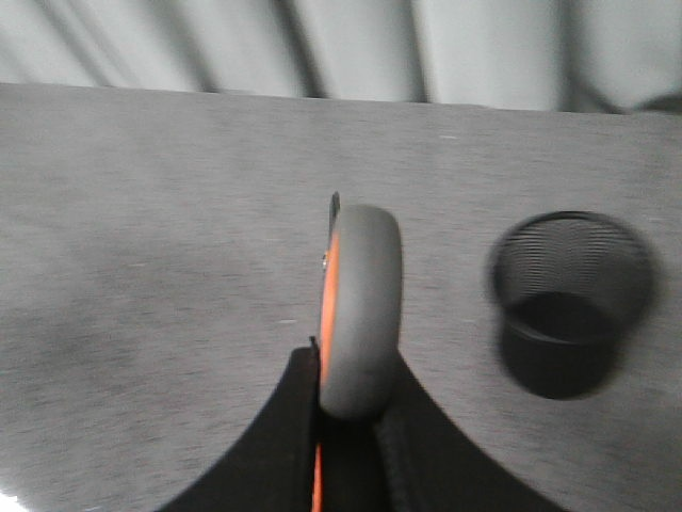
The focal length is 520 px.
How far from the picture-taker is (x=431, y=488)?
0.207 ft

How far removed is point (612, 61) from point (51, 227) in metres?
0.615

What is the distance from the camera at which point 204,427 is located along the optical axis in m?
0.402

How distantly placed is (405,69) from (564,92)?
0.162m

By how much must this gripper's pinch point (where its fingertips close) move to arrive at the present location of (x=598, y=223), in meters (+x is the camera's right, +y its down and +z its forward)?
(0.148, -0.044, 0.192)

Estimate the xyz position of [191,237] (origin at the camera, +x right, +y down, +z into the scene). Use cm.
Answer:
(-15.7, -0.8, 53.2)

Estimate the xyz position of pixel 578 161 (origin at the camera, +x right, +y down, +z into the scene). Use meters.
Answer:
(0.202, -0.072, 0.455)

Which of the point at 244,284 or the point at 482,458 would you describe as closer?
the point at 482,458

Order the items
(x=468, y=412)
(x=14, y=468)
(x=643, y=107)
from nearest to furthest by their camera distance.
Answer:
(x=468, y=412) < (x=14, y=468) < (x=643, y=107)

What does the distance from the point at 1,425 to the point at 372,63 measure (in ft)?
1.611

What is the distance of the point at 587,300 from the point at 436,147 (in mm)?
209

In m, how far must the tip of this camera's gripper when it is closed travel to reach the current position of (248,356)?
0.327

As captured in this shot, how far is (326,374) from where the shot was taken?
3.23 inches

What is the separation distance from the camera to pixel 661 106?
481 millimetres

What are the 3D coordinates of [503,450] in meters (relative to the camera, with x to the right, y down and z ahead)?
(0.102, 0.132, 0.337)

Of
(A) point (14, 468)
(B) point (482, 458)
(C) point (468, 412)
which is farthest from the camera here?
(A) point (14, 468)

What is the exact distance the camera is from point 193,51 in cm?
67.8

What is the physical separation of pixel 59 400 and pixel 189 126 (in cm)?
34.7

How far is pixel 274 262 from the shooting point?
482 mm

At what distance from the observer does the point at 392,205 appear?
48.4 cm

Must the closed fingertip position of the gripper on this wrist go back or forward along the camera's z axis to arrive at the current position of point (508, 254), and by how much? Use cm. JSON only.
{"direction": "forward", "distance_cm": 20.1}

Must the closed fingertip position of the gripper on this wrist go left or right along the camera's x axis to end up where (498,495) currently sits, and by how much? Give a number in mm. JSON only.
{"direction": "right", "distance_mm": 17}

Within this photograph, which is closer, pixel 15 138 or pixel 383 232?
pixel 383 232

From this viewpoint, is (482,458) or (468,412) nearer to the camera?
(482,458)

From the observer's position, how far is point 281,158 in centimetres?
56.6

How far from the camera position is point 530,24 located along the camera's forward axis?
0.455 metres

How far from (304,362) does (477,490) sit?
4.7cm
